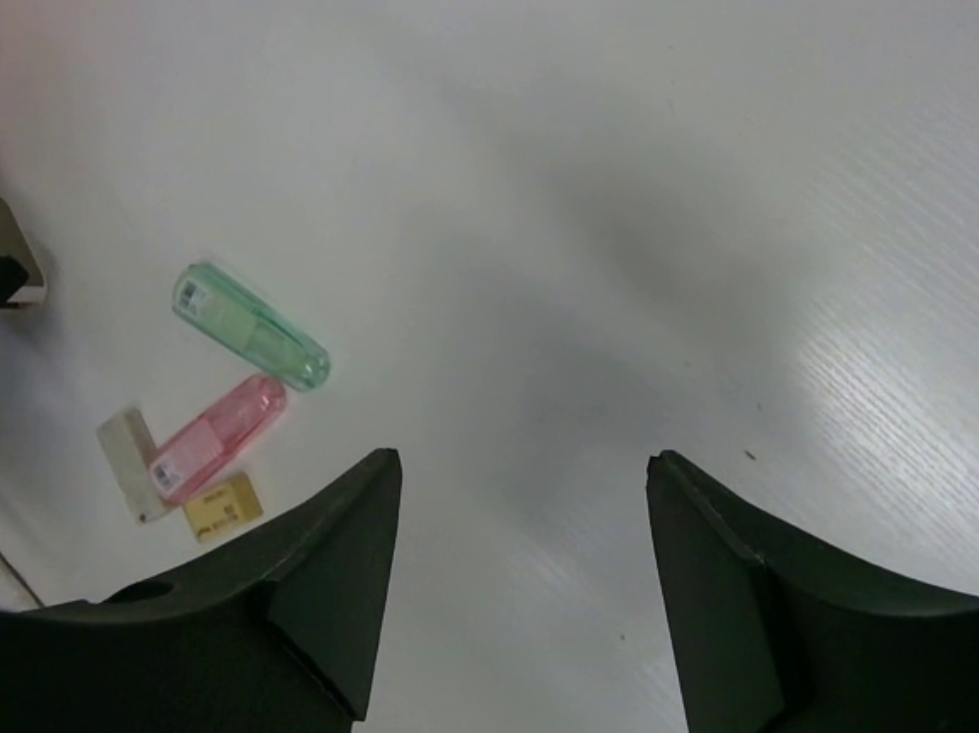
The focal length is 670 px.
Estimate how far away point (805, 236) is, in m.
0.238
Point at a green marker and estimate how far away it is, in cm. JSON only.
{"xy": [211, 301], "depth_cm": 30.1}
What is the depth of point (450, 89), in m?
0.273
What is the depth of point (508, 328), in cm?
27.3
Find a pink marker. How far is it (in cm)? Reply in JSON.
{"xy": [195, 453], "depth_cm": 31.2}
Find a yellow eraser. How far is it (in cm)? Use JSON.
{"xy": [229, 504], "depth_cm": 30.9}
